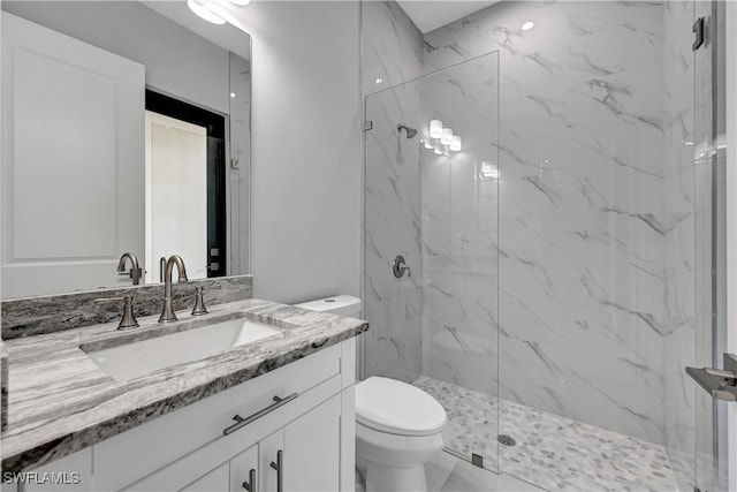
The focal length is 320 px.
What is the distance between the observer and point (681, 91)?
4.41 ft

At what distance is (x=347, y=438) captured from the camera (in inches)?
38.1

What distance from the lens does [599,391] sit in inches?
74.4

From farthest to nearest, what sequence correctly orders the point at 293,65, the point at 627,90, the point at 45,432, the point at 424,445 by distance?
the point at 627,90 > the point at 293,65 > the point at 424,445 > the point at 45,432

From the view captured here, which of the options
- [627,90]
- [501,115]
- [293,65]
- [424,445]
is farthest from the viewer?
[501,115]

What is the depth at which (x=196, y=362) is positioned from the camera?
0.68 meters

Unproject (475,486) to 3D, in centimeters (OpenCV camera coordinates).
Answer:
(49, 110, 144)

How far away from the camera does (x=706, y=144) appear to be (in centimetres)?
72

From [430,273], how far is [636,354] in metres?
1.24

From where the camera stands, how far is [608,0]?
1.84m

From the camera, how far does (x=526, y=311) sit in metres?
2.10

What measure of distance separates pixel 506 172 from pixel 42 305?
2.32m

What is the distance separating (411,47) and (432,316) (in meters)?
2.00

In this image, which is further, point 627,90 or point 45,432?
point 627,90

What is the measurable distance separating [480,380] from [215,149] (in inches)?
73.9

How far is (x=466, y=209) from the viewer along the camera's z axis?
1.81 meters

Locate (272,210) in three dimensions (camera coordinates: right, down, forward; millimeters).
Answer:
(-439, -163, 1440)

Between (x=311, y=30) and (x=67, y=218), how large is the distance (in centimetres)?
139

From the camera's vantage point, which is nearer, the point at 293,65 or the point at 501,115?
the point at 293,65

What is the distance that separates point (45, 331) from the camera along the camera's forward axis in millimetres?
836

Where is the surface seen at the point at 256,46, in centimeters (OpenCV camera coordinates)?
(-49, -86, 137)

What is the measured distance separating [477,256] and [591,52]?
4.68ft

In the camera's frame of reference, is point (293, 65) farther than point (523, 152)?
No
